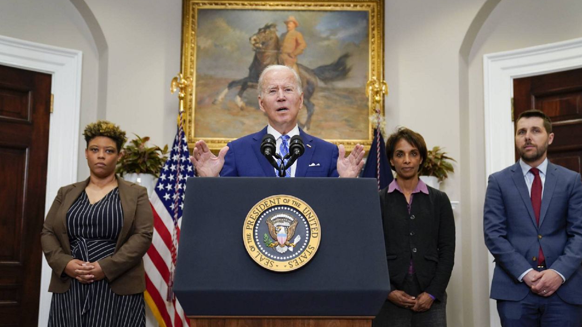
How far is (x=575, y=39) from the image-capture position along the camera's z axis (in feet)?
15.8

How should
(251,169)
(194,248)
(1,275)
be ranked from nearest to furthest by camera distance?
(194,248) → (251,169) → (1,275)

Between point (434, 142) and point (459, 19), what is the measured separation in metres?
1.07

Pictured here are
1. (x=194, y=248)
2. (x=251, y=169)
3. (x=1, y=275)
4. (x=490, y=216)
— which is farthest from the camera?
(x=1, y=275)

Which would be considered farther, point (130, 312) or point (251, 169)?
point (130, 312)

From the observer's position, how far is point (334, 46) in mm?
5484

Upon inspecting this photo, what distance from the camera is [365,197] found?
183 cm

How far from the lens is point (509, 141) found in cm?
516

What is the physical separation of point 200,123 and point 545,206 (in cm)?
291

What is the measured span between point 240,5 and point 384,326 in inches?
125

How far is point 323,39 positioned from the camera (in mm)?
5488

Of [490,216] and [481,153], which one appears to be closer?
[490,216]

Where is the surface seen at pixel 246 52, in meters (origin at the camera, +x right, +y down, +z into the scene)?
(-0.39, -0.97, 5.46)

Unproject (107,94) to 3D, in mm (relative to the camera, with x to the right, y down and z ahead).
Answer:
(-1549, -582, 5276)

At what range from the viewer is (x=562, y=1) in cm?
507

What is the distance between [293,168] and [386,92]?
2.77m

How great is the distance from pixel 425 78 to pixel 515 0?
1.00 meters

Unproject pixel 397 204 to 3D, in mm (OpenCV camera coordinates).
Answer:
(647, 249, 3803)

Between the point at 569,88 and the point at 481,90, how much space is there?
72 cm

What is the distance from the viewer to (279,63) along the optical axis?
5.48 meters

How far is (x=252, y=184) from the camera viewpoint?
1813 millimetres

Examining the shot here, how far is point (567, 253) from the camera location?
11.3ft
